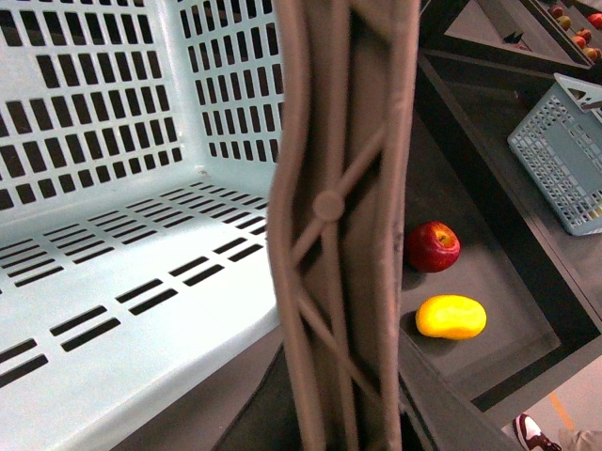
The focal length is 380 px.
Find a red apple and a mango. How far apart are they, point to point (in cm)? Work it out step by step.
Red apple: pixel (432, 245), depth ≈ 56.6 cm
Mango: pixel (451, 317), depth ≈ 51.7 cm
Gap across the image ≈ 9.7 cm
Depth gap = 56.6 - 51.7 = 4.9 cm
Distance = sqrt(gap across the image^2 + depth gap^2) = sqrt(9.7^2 + 4.9^2) = 10.9 cm
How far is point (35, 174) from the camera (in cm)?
27.1
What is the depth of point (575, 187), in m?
0.87
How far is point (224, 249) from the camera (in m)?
0.23
